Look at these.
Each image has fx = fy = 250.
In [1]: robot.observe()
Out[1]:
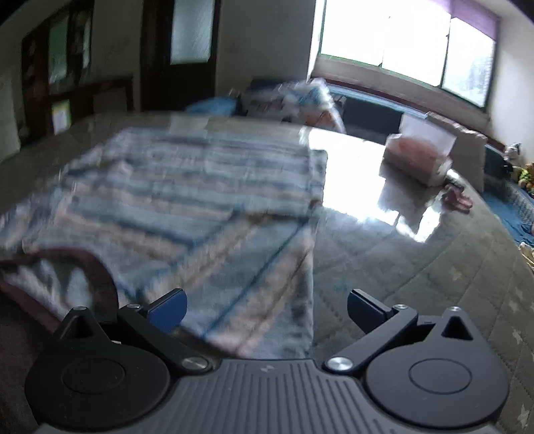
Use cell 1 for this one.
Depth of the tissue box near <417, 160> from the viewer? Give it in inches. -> 14.7 in
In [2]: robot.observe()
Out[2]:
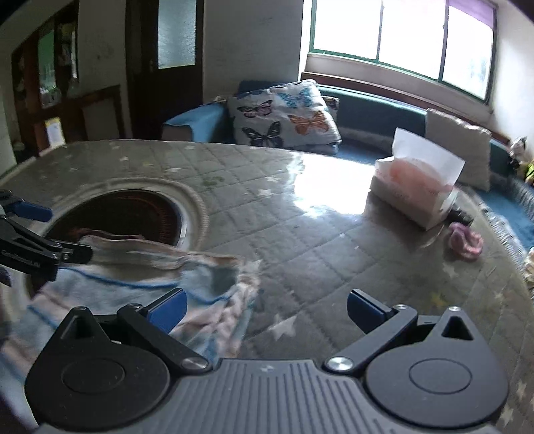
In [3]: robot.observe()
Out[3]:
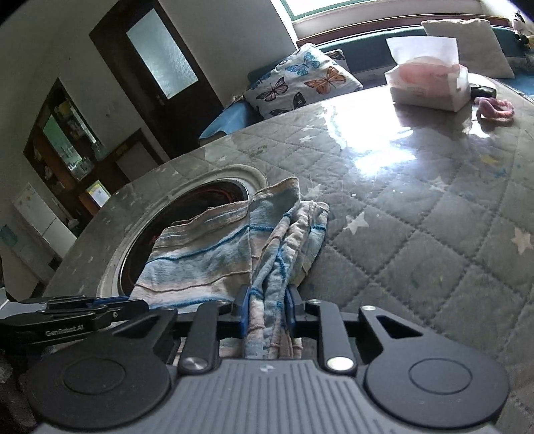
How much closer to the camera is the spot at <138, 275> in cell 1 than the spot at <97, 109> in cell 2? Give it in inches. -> 70.7 in
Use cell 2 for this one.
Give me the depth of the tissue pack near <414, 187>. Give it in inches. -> 11.5 in
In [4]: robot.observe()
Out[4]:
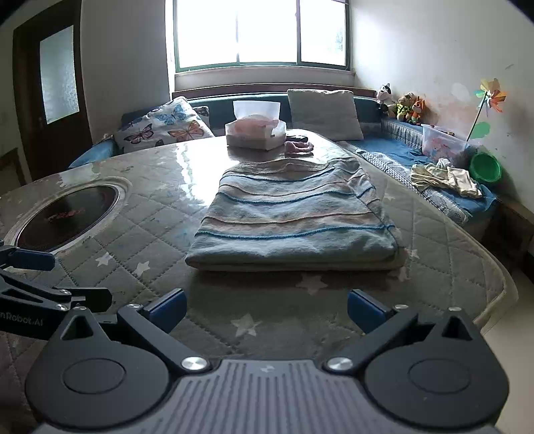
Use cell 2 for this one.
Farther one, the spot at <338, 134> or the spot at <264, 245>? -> The spot at <338, 134>
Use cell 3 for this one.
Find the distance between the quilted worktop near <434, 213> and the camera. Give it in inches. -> 6.3 in
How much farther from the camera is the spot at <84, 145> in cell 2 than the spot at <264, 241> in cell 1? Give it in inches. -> 13.1 in
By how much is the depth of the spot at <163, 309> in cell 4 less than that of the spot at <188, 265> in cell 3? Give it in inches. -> 4.6 in
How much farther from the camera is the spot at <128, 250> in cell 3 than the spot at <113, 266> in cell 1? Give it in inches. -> 8.4 in
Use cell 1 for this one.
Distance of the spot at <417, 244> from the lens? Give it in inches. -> 9.4 in
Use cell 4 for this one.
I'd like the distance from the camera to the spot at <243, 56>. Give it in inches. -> 86.5 in
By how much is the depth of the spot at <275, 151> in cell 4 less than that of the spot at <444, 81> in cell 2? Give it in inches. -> 45.2 in
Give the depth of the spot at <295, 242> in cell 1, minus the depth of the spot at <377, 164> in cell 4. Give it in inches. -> -46.6 in
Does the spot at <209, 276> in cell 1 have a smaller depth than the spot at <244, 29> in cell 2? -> Yep
